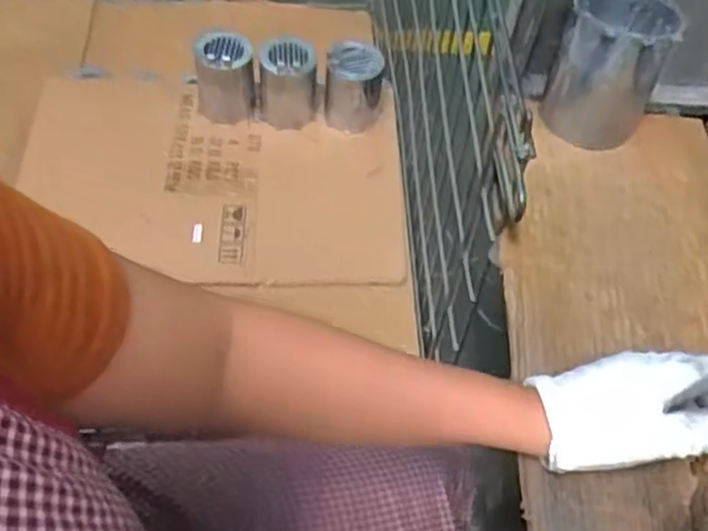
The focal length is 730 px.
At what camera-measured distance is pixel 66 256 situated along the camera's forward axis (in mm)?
326

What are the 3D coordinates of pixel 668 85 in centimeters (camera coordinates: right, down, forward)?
(30.5, -17.5, 71.2)

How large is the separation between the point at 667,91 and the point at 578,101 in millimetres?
135

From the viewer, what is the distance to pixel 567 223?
59.0 cm

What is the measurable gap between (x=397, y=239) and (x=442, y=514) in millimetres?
564

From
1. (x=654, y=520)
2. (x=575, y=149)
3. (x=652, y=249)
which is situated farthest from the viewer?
(x=575, y=149)

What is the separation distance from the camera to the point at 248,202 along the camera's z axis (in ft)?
3.570

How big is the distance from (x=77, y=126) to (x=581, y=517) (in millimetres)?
980

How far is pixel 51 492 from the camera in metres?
0.286

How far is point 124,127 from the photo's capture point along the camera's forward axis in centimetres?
115.1

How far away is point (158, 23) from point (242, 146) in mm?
569

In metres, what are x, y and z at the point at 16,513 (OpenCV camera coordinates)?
(-0.124, 0.091, 0.270)

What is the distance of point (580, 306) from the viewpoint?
556 millimetres

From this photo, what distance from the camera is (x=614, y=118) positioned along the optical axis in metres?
0.632

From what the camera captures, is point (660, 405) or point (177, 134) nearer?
point (660, 405)

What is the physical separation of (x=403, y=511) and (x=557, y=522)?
0.682 feet

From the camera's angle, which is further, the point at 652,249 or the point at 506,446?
the point at 652,249

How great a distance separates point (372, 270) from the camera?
45.51 inches

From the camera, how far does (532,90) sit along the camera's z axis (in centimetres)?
72.8

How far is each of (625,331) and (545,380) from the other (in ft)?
0.382

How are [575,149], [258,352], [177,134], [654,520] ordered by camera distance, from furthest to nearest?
[177,134], [575,149], [654,520], [258,352]

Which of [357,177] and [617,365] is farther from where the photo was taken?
[357,177]

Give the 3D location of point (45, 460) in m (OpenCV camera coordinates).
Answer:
(-0.125, 0.079, 0.298)
